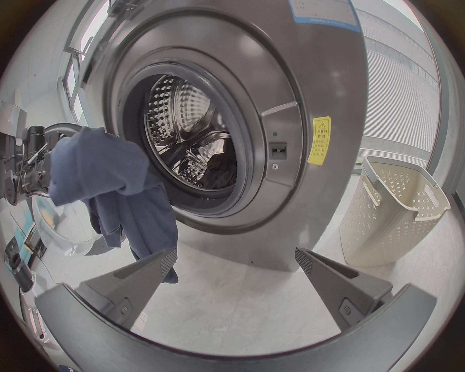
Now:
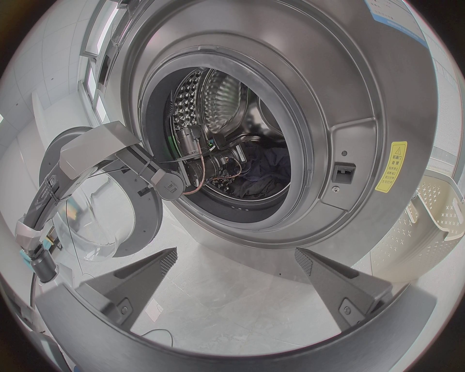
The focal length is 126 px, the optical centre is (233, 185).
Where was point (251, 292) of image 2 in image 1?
[227, 283]
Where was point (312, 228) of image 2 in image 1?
[265, 206]
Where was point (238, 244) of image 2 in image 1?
[208, 233]
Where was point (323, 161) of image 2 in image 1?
[260, 143]
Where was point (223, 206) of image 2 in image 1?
[192, 197]
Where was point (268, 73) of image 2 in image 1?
[212, 78]
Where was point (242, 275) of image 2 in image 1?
[218, 267]
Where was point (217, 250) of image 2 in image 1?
[192, 244]
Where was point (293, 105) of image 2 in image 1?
[230, 100]
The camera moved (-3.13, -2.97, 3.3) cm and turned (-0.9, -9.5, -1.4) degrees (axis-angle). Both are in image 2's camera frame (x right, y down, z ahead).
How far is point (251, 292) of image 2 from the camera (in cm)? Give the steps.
In image 1: (227, 283)
Lens distortion: too large to triangulate
Depth ≈ 37.9 cm
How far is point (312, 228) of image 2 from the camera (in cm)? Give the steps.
In image 1: (265, 206)
Lens distortion: too large to triangulate
Depth ≈ 16.7 cm
